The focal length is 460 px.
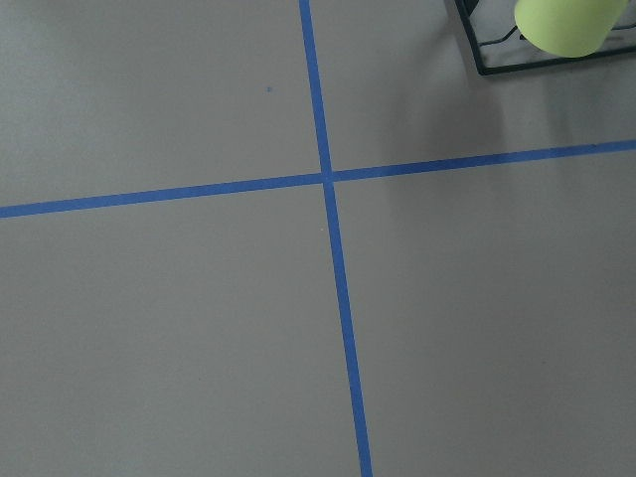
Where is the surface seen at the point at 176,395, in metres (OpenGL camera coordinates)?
(-0.125, -0.136, -0.406)

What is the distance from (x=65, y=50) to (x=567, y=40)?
44.0 centimetres

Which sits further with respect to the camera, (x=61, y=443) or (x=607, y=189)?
(x=607, y=189)

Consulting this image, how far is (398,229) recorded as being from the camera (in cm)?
43.4

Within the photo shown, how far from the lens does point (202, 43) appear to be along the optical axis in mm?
444

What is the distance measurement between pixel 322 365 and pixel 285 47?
11.98 inches

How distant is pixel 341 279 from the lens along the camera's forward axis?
16.76 inches

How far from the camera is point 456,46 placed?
459 millimetres

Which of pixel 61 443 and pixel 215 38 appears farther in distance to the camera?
pixel 215 38

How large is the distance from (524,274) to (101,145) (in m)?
0.41

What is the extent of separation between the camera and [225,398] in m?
0.41

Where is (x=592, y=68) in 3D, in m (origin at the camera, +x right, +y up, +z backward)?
(0.278, 0.175, -0.465)

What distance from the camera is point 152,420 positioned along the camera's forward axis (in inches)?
15.83

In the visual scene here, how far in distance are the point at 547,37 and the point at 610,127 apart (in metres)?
0.16

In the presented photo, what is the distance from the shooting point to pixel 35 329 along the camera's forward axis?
40.5 cm

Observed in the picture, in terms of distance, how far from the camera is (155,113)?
1.422ft

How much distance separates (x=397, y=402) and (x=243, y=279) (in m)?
0.18

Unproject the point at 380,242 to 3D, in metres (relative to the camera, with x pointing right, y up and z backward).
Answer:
(0.058, -0.002, -0.432)

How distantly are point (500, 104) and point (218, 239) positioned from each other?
30.4 centimetres

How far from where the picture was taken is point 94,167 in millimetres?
425
